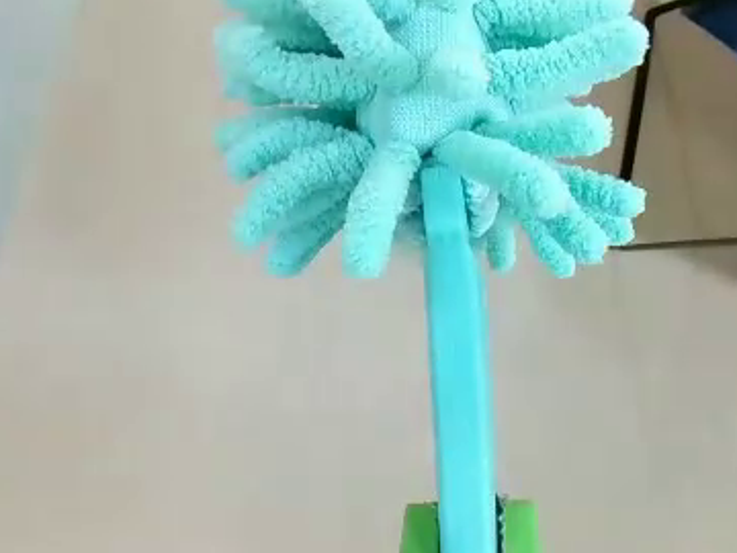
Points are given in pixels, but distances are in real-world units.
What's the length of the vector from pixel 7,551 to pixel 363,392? Roughly 0.242 meters.
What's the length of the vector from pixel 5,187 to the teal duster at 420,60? Roughly 1.232 meters.
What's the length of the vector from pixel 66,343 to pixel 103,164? Roughly 0.102 meters.
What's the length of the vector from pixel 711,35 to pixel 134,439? Roughly 0.579 meters.
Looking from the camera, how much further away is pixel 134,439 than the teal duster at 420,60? by 0.297 meters
